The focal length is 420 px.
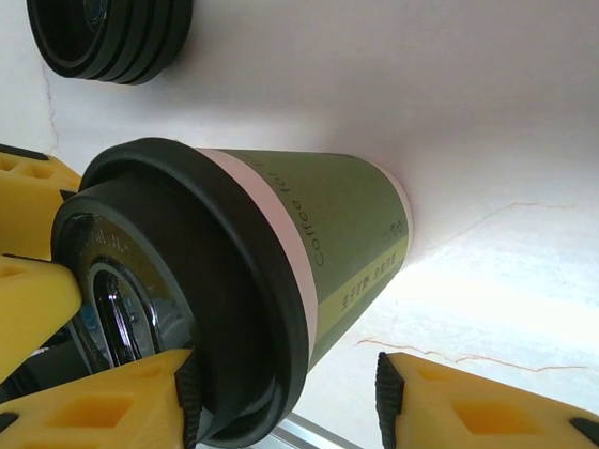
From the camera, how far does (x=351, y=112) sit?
7.56 inches

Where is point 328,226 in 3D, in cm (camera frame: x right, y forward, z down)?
(0.8, 11.4, 0.0)

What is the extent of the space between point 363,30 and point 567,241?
0.382 ft

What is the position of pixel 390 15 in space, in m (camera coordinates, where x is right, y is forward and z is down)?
(0.038, 0.172, -0.086)

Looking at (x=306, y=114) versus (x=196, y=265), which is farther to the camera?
(x=306, y=114)

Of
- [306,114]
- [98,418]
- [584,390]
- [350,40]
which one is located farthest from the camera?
[306,114]

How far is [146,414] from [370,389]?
0.579 ft

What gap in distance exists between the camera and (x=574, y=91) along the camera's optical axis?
143mm

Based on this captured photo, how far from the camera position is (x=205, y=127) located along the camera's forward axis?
0.249 m

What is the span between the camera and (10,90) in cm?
39.9

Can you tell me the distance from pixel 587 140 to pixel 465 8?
64mm

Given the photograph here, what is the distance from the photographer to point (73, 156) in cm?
35.1

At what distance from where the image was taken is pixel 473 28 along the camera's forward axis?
0.156 meters

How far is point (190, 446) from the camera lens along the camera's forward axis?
0.087 meters

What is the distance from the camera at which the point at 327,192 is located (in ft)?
0.402

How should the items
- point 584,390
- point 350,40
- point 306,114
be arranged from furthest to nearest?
point 306,114 → point 350,40 → point 584,390

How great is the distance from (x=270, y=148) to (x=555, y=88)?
0.426 ft

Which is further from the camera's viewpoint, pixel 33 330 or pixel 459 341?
pixel 459 341

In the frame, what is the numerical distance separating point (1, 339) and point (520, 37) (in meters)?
0.185

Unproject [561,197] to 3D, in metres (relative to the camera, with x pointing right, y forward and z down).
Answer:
(0.093, 0.152, -0.010)

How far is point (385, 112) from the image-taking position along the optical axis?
0.183 m

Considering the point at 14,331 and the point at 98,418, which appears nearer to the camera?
the point at 98,418

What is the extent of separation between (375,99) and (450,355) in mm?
118
